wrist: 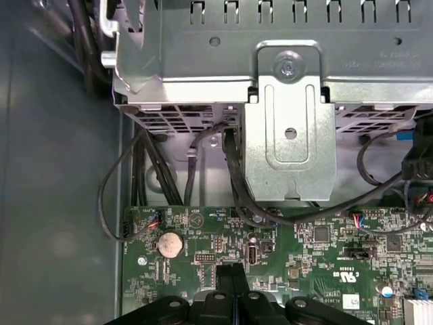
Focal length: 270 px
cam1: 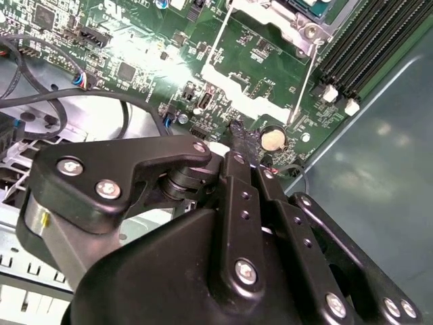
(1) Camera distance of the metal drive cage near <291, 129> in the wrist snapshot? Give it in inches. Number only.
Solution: 5.7
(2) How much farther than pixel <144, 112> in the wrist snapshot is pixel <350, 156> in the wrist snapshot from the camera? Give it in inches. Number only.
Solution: 2.6
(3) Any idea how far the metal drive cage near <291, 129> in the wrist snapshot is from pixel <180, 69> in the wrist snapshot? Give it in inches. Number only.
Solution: 2.7
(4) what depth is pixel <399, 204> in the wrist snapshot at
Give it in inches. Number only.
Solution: 8.8
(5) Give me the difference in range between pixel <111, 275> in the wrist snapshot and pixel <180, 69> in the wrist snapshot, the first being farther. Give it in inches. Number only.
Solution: 2.3
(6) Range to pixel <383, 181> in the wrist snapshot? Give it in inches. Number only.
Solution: 9.2
